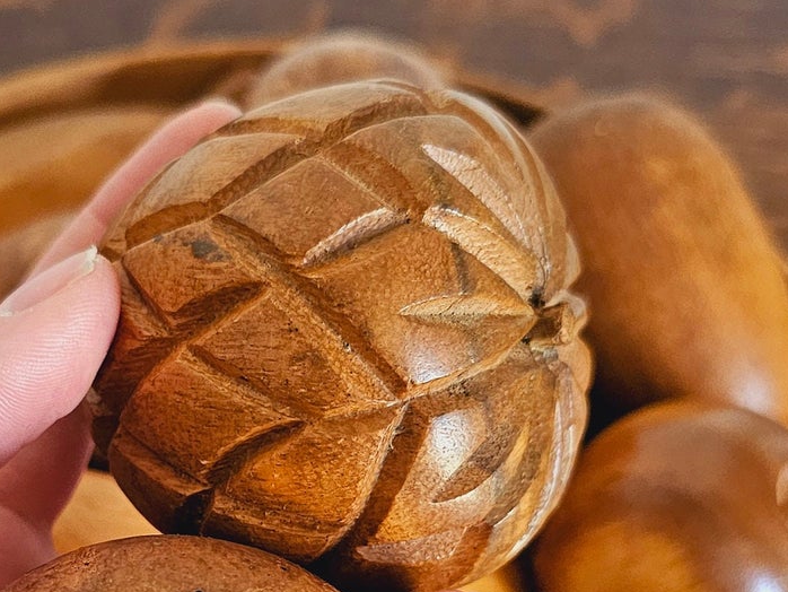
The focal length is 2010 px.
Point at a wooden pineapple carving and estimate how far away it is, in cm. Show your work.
Position in the image: (349, 339)
Edge pixels: (335, 583), (367, 81)
Size in pixels = sqrt((367 - 335)**2 + (583 - 81)**2) = 503 px
True size ~ 5.8 cm
Depth = focal length * true size / size in pixels = 2010 * 5.8 / 503 = 23.2 cm
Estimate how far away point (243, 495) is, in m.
0.233
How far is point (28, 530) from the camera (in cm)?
31.7
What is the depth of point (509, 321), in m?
0.232
